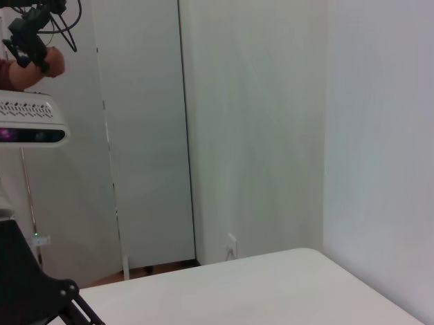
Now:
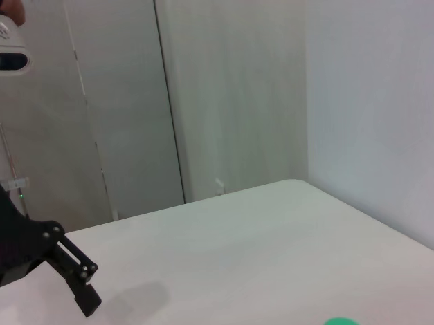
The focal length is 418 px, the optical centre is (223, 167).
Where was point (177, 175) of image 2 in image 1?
[190, 224]
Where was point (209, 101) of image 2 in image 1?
[227, 156]
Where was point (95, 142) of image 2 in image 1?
[113, 187]
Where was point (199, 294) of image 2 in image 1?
out of view
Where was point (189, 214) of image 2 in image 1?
[200, 277]
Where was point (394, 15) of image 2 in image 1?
[408, 107]
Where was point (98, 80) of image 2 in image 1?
[123, 128]
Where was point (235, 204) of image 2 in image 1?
[247, 270]
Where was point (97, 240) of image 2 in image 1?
[110, 298]
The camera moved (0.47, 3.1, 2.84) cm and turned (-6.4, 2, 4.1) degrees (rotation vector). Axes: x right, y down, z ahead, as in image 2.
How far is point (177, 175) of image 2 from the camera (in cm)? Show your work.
Same point in image 1: (190, 224)
Lens distortion: small
Without the rotation = (190, 224) rotated by (6.4, -2, -4.1) degrees = (178, 180)
Disparity in y = 180 - 175 = 5 px, too small to triangulate
Depth by eye: about 227.2 cm
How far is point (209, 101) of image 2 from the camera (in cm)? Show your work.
Same point in image 1: (227, 156)
Lens distortion: small
Without the rotation = (227, 156) rotated by (6.4, -2, -4.1) degrees = (210, 109)
Disparity in y = 109 - 101 = 8 px, too small to triangulate
Depth by eye: about 161.8 cm
